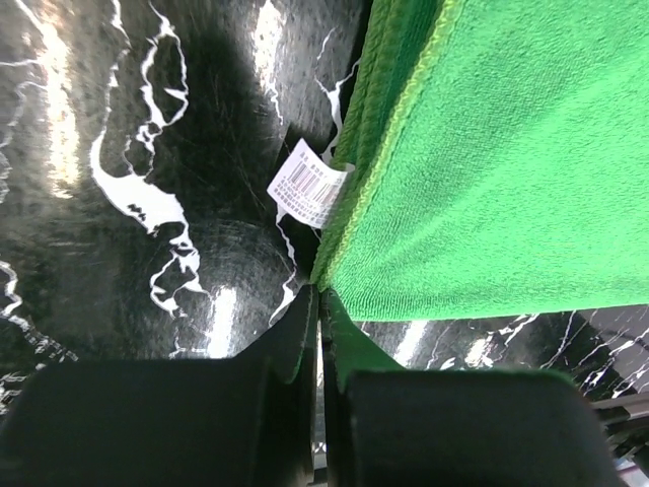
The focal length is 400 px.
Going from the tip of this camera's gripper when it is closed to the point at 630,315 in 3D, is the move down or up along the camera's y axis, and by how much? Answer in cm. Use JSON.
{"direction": "down", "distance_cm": 2.9}

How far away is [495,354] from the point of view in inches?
9.73

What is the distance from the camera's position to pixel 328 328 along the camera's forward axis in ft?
0.361

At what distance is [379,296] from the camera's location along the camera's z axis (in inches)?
6.62

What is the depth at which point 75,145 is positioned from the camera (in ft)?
0.348

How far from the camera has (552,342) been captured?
26.3cm

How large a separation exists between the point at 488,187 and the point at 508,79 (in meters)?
0.039

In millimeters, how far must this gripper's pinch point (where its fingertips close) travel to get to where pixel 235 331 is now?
42

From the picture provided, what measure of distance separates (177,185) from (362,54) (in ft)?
0.222

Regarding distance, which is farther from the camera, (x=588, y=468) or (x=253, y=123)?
(x=253, y=123)

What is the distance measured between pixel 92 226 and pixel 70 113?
0.035 metres

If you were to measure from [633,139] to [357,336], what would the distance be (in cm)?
14.6

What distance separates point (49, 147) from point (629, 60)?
18.4 cm

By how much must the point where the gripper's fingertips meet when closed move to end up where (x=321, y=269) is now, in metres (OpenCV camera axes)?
(0.000, -0.011, 0.002)

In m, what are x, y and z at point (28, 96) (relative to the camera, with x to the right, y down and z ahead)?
(-0.073, -0.037, 0.097)

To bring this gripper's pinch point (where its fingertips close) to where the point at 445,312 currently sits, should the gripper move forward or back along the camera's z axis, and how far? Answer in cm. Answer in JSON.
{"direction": "forward", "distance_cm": 3.7}

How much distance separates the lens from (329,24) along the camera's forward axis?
108mm

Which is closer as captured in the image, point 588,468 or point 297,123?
point 588,468

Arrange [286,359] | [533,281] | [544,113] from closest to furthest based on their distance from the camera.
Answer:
1. [286,359]
2. [544,113]
3. [533,281]

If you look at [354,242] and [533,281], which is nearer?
[354,242]

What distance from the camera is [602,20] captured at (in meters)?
0.124

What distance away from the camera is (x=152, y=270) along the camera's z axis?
13.6 centimetres

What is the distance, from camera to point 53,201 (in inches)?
4.43

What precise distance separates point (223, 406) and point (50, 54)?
0.100 meters

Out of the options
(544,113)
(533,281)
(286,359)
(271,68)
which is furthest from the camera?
(533,281)

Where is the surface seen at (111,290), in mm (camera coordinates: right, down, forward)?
(-74, 15, 135)

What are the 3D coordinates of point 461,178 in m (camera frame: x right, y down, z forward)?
(0.050, -0.025, 0.144)
